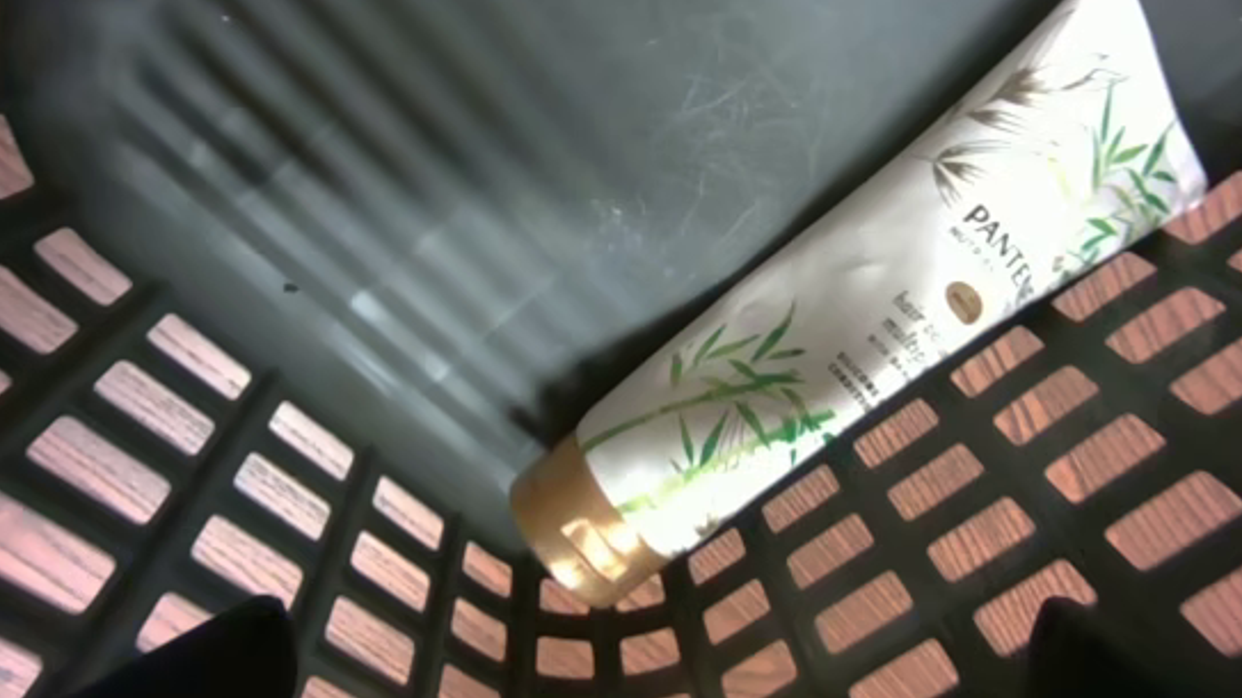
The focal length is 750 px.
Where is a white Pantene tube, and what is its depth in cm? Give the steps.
Pixel: (1048, 175)
Edge pixels: (573, 589), (1159, 70)
Size in the image = sqrt((1159 - 573)^2 + (589 - 70)^2) = 783 px
True size ≈ 20.9 cm
Distance = focal length * true size / size in the image = 750 * 20.9 / 783 = 20.0 cm
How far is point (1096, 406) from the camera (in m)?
0.20
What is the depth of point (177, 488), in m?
0.16
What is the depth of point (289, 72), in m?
0.19
